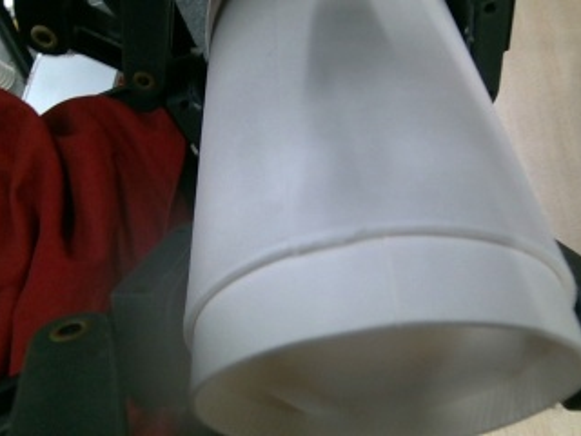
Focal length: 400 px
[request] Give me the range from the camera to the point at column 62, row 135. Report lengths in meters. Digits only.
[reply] 0.30
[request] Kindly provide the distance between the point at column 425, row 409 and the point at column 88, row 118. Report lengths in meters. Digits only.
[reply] 0.32
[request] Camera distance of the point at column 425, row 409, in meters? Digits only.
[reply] 0.08
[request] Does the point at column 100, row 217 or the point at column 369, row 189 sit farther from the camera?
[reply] point at column 100, row 217
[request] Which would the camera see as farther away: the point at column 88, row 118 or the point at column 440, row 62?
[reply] point at column 88, row 118
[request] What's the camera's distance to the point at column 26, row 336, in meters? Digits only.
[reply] 0.23
